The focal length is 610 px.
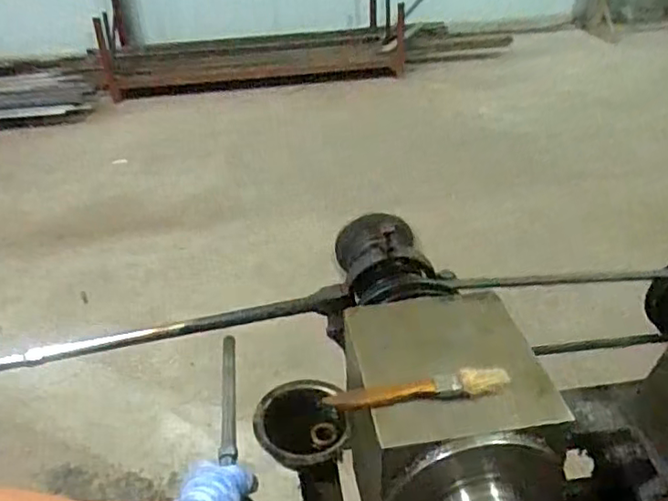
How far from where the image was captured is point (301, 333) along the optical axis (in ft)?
6.70

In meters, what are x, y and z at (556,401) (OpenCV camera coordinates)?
(0.177, 0.120, 0.488)

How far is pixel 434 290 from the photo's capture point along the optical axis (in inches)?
25.41

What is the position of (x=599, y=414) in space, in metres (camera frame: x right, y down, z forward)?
(0.305, 0.189, 0.705)

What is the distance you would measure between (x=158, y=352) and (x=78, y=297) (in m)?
0.56

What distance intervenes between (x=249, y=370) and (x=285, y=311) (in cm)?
137.0

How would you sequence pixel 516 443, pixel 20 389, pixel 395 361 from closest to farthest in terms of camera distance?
1. pixel 516 443
2. pixel 395 361
3. pixel 20 389

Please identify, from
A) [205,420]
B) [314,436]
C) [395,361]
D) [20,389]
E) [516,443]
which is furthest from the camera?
[20,389]

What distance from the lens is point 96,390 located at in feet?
6.63

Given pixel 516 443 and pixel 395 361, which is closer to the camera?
pixel 516 443

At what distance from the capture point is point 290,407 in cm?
83.8

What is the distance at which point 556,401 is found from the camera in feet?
1.60

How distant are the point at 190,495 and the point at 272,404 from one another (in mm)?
283

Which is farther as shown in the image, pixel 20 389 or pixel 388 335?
pixel 20 389

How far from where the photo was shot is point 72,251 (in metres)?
2.75

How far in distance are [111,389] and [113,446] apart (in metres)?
0.25

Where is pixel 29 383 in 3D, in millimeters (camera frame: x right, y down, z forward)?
(-997, 437, 1996)

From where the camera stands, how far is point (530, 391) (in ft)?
1.66

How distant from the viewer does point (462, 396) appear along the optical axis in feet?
1.64

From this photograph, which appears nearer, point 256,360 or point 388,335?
point 388,335

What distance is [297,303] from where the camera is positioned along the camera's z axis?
29.86 inches

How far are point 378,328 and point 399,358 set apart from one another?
3.5 centimetres

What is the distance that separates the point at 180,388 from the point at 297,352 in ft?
1.33
